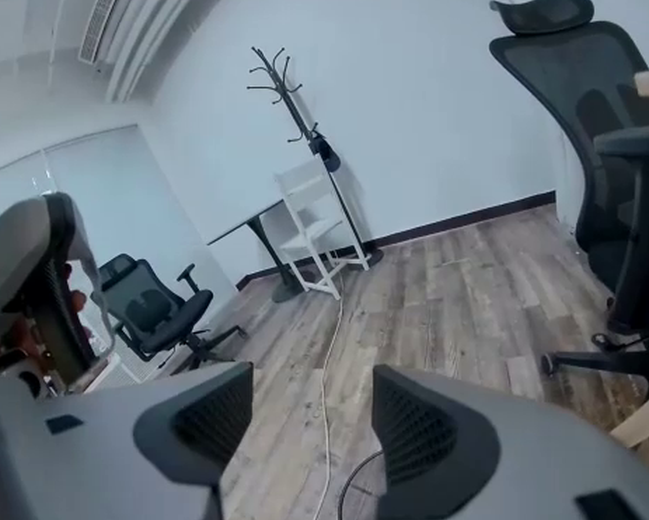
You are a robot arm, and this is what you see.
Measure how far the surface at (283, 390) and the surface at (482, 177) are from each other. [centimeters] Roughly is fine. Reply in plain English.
Approximately 174cm.
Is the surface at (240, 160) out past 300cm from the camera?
No
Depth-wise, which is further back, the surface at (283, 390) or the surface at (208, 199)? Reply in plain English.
the surface at (208, 199)
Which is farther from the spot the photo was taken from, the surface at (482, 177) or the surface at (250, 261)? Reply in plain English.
The surface at (250, 261) is further away.
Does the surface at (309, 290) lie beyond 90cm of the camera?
Yes
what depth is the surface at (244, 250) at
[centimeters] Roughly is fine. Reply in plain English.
Approximately 250cm.
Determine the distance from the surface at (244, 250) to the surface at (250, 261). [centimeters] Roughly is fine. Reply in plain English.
I get 16cm.
